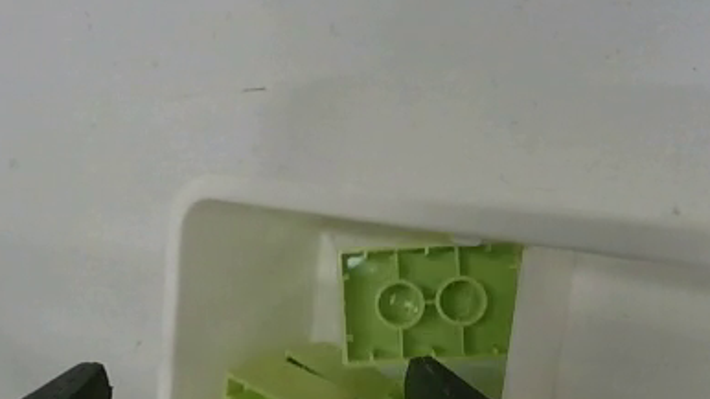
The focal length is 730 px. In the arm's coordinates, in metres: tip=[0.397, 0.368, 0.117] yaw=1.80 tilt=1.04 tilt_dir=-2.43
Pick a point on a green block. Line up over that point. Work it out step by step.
Green block: pixel (438, 302)
Where the gripper would land: (395, 350)
Offset right in the image ~ 0.013 m
Offset up in the image ~ 0.013 m
Image right, in the arm's axes = (cos(yaw), sin(yaw)) = (cos(1.80), sin(1.80)) = (-0.227, 0.974)
Image up, in the arm's axes = (-sin(yaw), cos(yaw)) = (-0.974, -0.227)
Move = offset right * image right + offset up * image up = 0.013 * (-0.227, 0.974) + 0.013 * (-0.974, -0.227) = (-0.016, 0.010) m
New position = tip + move = (0.397, 0.368) + (-0.016, 0.010) = (0.381, 0.378) m
Distance to move = sqrt((-0.016)**2 + 0.010**2) = 0.019 m
Already lined up (within 0.02 m)? 0.019 < 0.02, so yes
